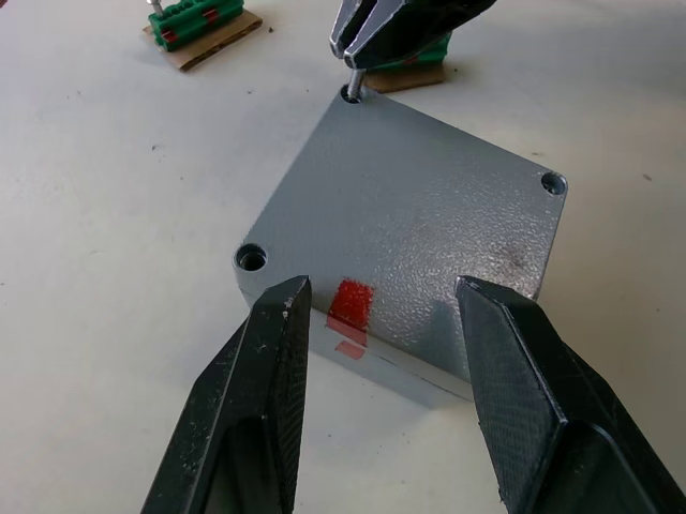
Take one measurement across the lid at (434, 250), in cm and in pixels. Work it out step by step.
True size ≈ 7.6 cm
Edge pixels: (279, 184), (537, 295)
Size in pixels = √((537 - 279)² + (295 - 184)²) = 281 px
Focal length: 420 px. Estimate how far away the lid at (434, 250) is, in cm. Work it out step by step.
Distance from the camera = focal length · true size / size in pixels = 420 · 7.6 / 281 = 11.4 cm
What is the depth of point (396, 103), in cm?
13.0
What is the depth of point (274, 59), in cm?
20.6
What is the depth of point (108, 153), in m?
0.173
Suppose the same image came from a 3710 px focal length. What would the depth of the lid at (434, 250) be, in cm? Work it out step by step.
Distance from the camera = focal length · true size / size in pixels = 3710 · 7.6 / 281 = 100.3 cm
